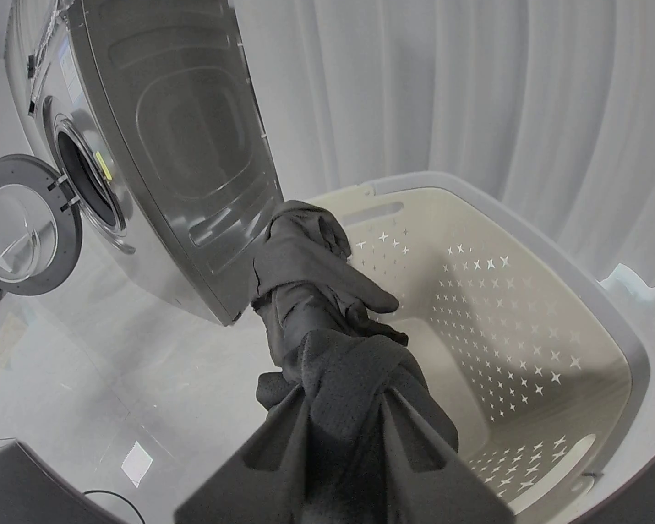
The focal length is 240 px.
The 3D distance between the surface at (166, 346) and the surface at (389, 80) comes to thirty-six inches.
The range offset of the surface at (218, 357) beyond the surface at (389, 80) is four inches.
From the surface at (347, 144) to the surface at (171, 311) it is twenty-nine inches.
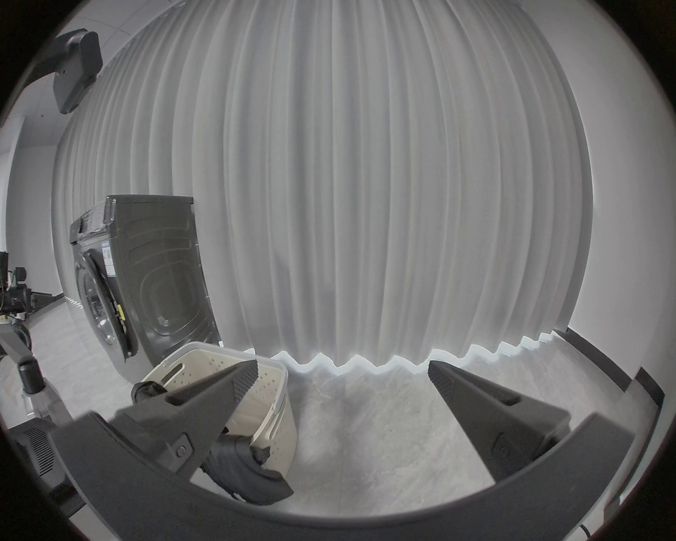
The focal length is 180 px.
The 3D distance between the surface at (424, 188) and the surface at (395, 353) comes to thirty inches.
The range offset of the surface at (307, 368) beyond the surface at (335, 235) is eight inches.
From the surface at (335, 235) to the surface at (282, 135) it is seventeen inches.
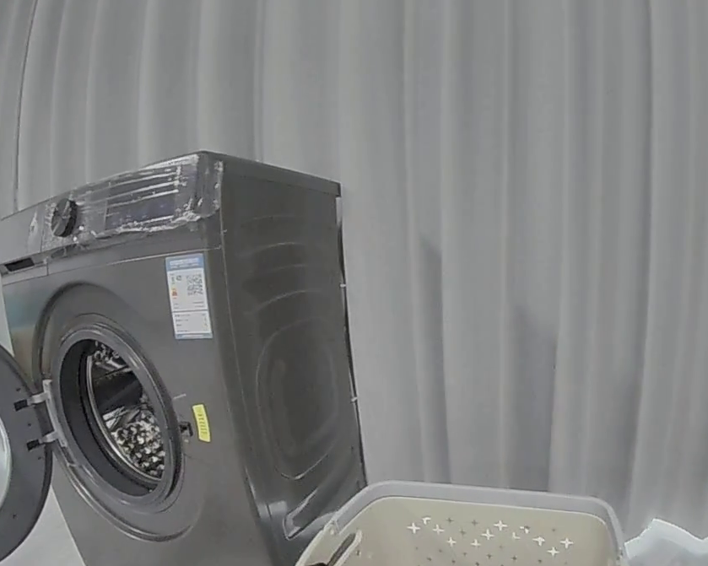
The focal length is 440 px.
The 3D distance between the surface at (399, 497) and the surface at (562, 434) comes to sixteen inches.
The range offset of the surface at (258, 145) beyond the surface at (562, 434) is fourteen inches.
From the surface at (348, 517) to the surface at (536, 296) it is twenty-one inches.
